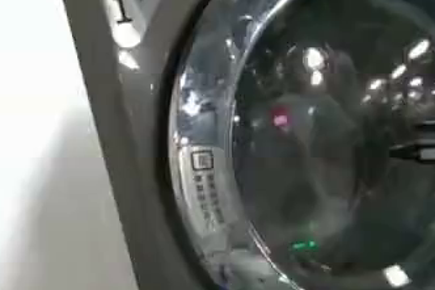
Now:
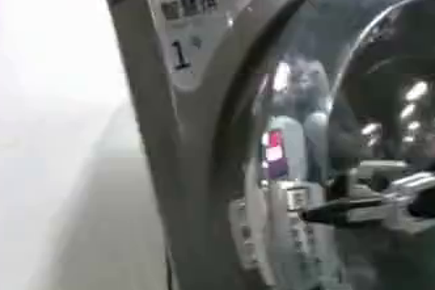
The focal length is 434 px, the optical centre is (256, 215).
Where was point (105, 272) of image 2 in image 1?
[80, 230]
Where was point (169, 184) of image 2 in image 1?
[115, 141]
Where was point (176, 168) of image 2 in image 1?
[121, 125]
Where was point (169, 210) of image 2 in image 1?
[116, 167]
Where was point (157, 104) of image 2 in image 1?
[101, 60]
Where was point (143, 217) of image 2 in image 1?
hidden
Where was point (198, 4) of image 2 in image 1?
out of view
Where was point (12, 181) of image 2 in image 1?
out of view
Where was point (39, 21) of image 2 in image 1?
out of view
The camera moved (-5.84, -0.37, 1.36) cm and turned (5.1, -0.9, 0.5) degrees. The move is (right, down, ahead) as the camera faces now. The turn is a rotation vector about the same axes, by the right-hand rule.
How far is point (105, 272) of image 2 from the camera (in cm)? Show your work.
In image 1: (80, 230)
Lens distortion: small
Without the rotation = (80, 230) rotated by (-5.1, 0.9, -0.5) degrees = (87, 270)
Shift in x = 87 - 105 = -18 px
Pixels from centre = 87 - 256 = -169 px
Depth = (focal length * move right - pixels from centre * move ahead) / shift = (434 * (-5.84) - (-169) * 1.36) / (-18) = (-2534.56 - (-229.84)) / (-18) = -2304.72 / (-18) = 128.0 cm
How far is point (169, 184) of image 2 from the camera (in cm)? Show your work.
In image 1: (115, 141)
Lens distortion: small
Without the rotation = (115, 141) rotated by (-5.1, 0.9, -0.5) degrees = (124, 182)
Shift in x = 124 - 169 = -45 px
Pixels from centre = 124 - 256 = -132 px
Depth = (focal length * move right - pixels from centre * move ahead) / shift = (434 * (-5.84) - (-132) * 1.36) / (-45) = (-2534.56 - (-179.52)) / (-45) = -2355.04 / (-45) = 52.3 cm
